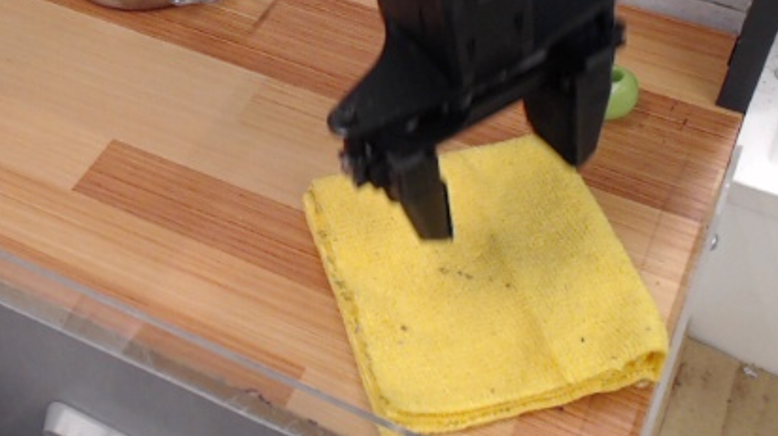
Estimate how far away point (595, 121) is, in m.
0.381
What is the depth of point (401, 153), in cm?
35.0
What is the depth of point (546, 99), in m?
0.390
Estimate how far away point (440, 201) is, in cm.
36.7
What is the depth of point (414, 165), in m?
0.349
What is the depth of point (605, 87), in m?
0.371
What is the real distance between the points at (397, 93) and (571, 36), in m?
0.061
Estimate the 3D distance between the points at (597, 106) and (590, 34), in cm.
2.6
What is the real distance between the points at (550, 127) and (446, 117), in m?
0.057
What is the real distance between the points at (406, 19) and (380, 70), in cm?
1.8
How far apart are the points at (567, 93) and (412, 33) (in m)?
0.058
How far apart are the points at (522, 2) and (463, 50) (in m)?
0.022
